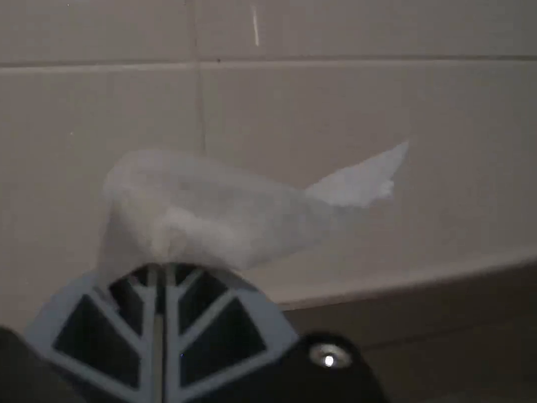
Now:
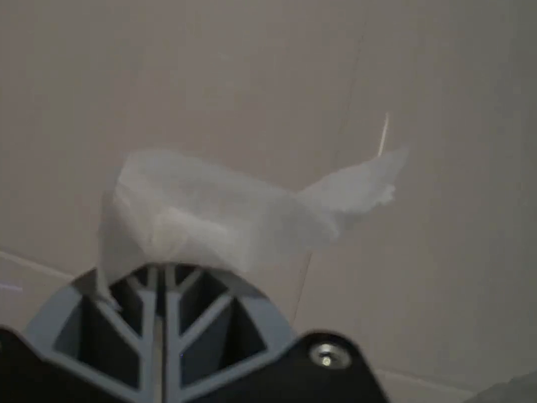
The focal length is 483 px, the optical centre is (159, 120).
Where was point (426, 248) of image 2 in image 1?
out of view
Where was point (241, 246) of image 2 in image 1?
moved
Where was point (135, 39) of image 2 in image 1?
out of view
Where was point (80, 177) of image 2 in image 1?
out of view
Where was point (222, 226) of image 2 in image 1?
moved
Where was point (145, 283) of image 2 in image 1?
on the gripper
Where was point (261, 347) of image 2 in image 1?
on the gripper
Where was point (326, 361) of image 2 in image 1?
on the gripper
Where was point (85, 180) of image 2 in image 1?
out of view
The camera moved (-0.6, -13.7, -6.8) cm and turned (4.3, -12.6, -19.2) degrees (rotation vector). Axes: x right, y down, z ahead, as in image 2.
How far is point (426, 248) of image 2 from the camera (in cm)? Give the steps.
Match in image 1: out of view, so can't triangulate
Depth ~ 31.1 cm
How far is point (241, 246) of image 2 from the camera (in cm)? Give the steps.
Match in image 1: it moved, so can't triangulate
Depth ~ 11.8 cm
